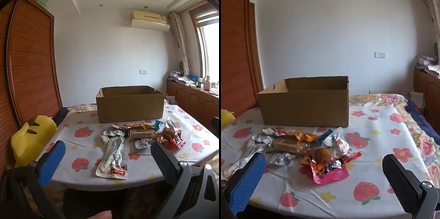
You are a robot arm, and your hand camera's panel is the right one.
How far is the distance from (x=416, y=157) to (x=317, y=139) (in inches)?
10.37

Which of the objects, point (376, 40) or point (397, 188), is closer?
point (397, 188)

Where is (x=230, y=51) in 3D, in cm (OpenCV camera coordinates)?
(-79.3, -47.3, 85.9)

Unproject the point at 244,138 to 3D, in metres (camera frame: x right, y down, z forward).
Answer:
(-0.283, 0.096, 0.395)

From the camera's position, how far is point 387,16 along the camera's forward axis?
5.398 ft

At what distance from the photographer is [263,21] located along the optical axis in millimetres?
1822

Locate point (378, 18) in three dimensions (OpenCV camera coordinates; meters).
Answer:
(0.717, -1.341, 1.683)

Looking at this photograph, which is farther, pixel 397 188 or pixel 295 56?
pixel 295 56

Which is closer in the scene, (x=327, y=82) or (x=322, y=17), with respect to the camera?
(x=327, y=82)

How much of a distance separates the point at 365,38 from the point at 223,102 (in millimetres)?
1926

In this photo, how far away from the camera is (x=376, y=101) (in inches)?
51.11

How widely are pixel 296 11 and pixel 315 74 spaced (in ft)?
3.533

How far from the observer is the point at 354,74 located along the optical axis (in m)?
2.088

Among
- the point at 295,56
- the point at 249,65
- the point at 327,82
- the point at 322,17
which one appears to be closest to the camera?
the point at 327,82

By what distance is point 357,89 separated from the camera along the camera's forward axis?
7.140 feet

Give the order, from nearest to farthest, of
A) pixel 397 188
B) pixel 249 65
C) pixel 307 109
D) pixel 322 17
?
pixel 397 188, pixel 307 109, pixel 249 65, pixel 322 17

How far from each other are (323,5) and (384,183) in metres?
2.235

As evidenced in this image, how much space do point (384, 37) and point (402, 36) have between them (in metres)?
0.311

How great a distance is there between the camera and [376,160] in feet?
0.972

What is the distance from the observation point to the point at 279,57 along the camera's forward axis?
2.078 metres

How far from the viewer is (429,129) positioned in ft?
2.702

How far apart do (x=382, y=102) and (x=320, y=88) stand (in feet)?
2.735

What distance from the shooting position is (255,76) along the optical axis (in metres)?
1.221
